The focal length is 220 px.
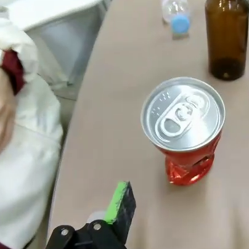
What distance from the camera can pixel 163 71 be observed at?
335 mm

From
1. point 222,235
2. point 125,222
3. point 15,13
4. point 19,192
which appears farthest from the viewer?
point 15,13

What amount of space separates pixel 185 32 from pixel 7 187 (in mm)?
386

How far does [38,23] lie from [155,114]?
755mm

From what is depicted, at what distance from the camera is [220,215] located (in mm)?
194

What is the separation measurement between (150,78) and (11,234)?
0.314 m

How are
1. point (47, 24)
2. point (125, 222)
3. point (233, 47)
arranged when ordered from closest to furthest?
point (125, 222) → point (233, 47) → point (47, 24)

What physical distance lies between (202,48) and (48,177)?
1.049 feet

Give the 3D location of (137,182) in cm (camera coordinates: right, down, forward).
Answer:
(1.3, 6.5, 24.5)

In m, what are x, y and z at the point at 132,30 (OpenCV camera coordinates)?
(0.014, -0.193, 0.434)

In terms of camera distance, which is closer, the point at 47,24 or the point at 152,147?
the point at 152,147

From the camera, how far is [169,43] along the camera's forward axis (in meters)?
0.373

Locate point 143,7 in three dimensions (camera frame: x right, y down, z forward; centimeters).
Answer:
(3.9, -28.1, 48.7)

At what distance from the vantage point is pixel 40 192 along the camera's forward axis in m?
0.305

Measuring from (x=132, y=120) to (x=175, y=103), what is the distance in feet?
0.535

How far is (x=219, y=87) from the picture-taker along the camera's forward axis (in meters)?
0.283

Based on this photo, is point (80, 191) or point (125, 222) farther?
point (80, 191)

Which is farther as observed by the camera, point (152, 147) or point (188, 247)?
point (152, 147)

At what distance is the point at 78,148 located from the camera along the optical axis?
300 mm

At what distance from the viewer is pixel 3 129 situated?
25.7 cm

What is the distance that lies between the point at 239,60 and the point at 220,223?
0.658ft

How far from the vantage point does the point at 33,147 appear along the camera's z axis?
0.309 meters

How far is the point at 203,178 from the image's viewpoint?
22.2 cm
